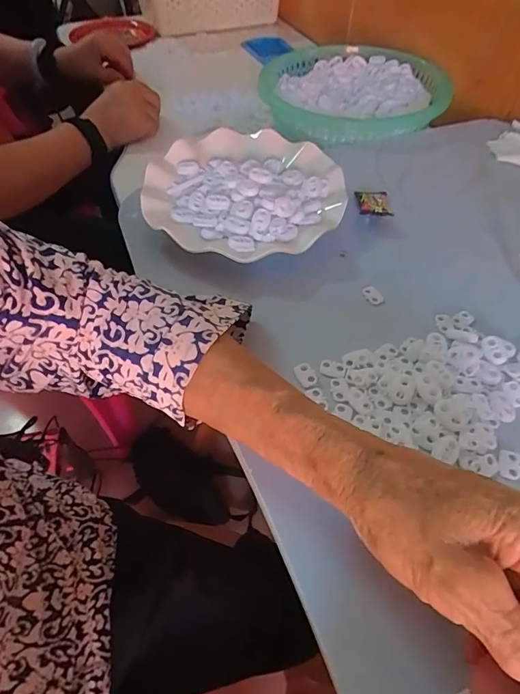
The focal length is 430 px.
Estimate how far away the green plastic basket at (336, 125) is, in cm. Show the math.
Endpoints: (263, 101), (450, 79)
Real span ≈ 25.3 cm
Span in the image = √((450 - 263)² + (101 - 79)²) = 188 px
Distance = focal length · real span / span in the image = 430 · 25.3 / 188 = 57.9 cm
